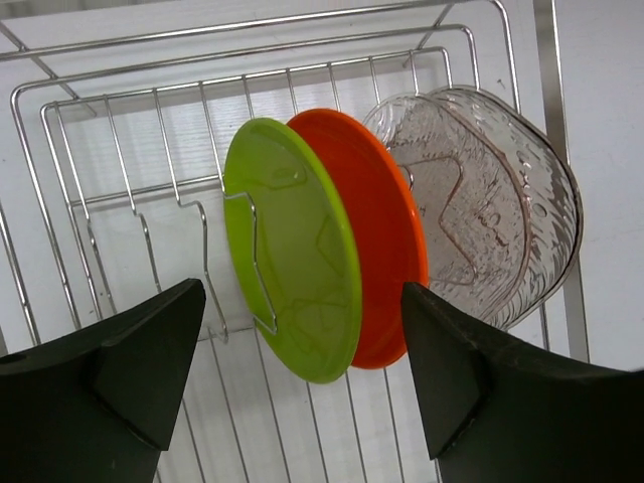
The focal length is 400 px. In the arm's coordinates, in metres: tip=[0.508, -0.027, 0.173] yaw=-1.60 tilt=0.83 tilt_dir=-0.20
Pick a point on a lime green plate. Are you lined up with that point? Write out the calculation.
Lime green plate: pixel (307, 254)
Going straight down, the gripper lands at: (282, 268)
Error right in the picture ≈ 0.010 m
Error up in the picture ≈ 0.009 m
Picture right, in the arm's axes = (cos(yaw), sin(yaw)) = (cos(-1.60), sin(-1.60)) = (-0.029, -1.000)
Picture up, in the arm's axes = (-sin(yaw), cos(yaw)) = (1.000, -0.029)
Move = error right · picture right + error up · picture up = 0.010 · (-0.029, -1.000) + 0.009 · (1.000, -0.029) = (0.009, -0.010) m
Goal = tip + move = (0.508, -0.027) + (0.009, -0.010) = (0.517, -0.037) m
Distance to move = √(0.009² + (-0.010)²) = 0.013 m
Lined up (within 0.02 m)? 0.013 < 0.02, so yes
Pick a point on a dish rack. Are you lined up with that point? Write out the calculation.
Dish rack: pixel (133, 216)
Going straight down, the gripper lands at: (282, 268)
Error right in the picture ≈ -0.098 m
Error up in the picture ≈ 0.028 m
Picture right, in the arm's axes = (cos(yaw), sin(yaw)) = (cos(-1.60), sin(-1.60)) = (-0.029, -1.000)
Picture up, in the arm's axes = (-sin(yaw), cos(yaw)) = (1.000, -0.029)
Move = error right · picture right + error up · picture up = -0.098 · (-0.029, -1.000) + 0.028 · (1.000, -0.029) = (0.031, 0.097) m
Goal = tip + move = (0.508, -0.027) + (0.031, 0.097) = (0.539, 0.070) m
Distance to move = √(0.031² + 0.097²) = 0.102 m
Lined up (within 0.02 m)? 0.102 ≥ 0.02, so no
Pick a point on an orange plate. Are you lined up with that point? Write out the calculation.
Orange plate: pixel (367, 178)
Going straight down, the gripper lands at: (282, 268)
Error right in the picture ≈ 0.036 m
Error up in the picture ≈ 0.045 m
Picture right, in the arm's axes = (cos(yaw), sin(yaw)) = (cos(-1.60), sin(-1.60)) = (-0.029, -1.000)
Picture up, in the arm's axes = (-sin(yaw), cos(yaw)) = (1.000, -0.029)
Move = error right · picture right + error up · picture up = 0.036 · (-0.029, -1.000) + 0.045 · (1.000, -0.029) = (0.044, -0.037) m
Goal = tip + move = (0.508, -0.027) + (0.044, -0.037) = (0.552, -0.064) m
Distance to move = √(0.044² + (-0.037)²) = 0.057 m
Lined up (within 0.02 m)? 0.057 ≥ 0.02, so no
